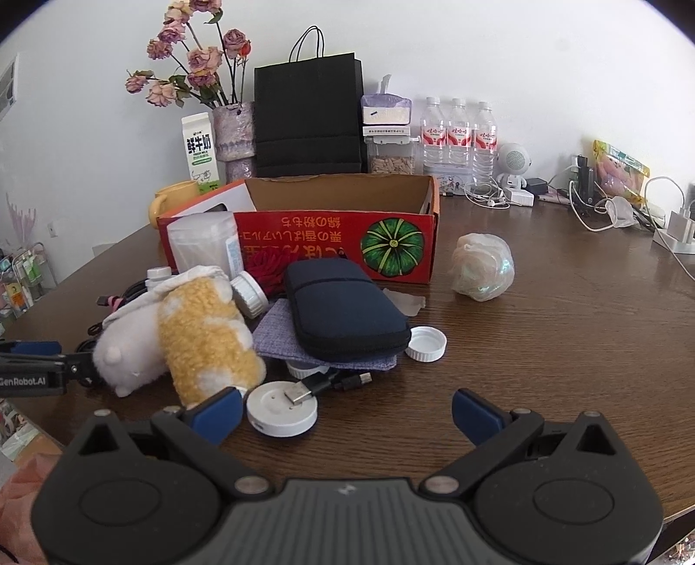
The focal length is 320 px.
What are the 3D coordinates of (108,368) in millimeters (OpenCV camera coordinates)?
(-164, 37, 174)

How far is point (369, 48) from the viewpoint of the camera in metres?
0.589

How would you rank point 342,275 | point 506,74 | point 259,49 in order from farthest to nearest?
1. point 259,49
2. point 506,74
3. point 342,275

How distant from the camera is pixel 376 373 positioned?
0.213 m

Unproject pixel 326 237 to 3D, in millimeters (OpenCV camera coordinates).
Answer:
(-21, -73, 305)

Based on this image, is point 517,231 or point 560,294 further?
point 517,231

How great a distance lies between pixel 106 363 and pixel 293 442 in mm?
139

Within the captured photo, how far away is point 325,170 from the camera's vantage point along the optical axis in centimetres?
68.6

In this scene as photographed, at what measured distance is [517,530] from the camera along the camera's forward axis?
0.039 meters

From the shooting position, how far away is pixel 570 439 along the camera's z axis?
64 mm

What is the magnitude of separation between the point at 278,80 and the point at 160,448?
78.5 centimetres

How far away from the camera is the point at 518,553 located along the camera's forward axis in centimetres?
3.4

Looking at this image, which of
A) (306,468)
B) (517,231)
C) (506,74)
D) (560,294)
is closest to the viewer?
(306,468)

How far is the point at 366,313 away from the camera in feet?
0.673

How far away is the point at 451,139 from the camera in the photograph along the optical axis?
0.647 meters

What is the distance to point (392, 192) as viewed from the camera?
0.479 metres

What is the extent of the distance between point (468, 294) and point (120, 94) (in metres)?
1.249

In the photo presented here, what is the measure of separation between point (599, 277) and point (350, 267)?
1.058ft

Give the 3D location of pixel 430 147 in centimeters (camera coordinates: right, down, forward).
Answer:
(18.9, -38.6, 66.2)

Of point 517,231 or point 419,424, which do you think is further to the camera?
point 517,231

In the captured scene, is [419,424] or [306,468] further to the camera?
[419,424]

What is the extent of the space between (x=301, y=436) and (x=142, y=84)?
93.5 cm

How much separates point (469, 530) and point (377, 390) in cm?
16.1
